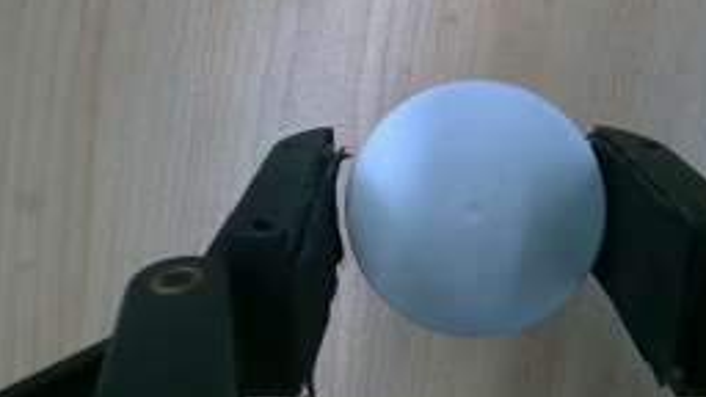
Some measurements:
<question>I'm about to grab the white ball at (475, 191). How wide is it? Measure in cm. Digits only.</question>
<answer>3.8</answer>
